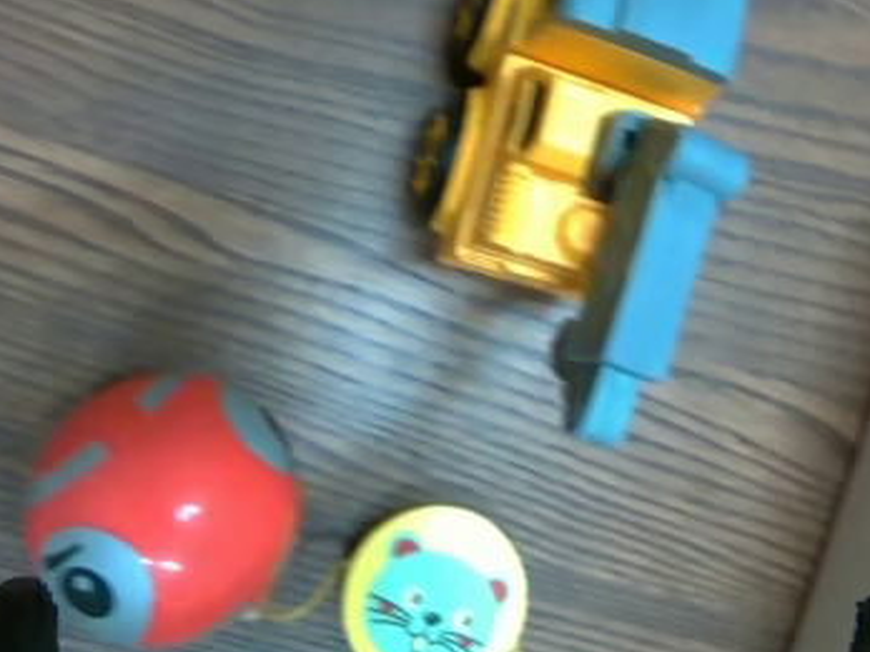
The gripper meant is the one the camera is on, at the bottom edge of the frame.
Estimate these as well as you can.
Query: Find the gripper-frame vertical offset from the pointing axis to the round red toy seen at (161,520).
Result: Move 29 millimetres down.
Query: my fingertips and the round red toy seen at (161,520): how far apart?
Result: 83 millimetres, roughly.
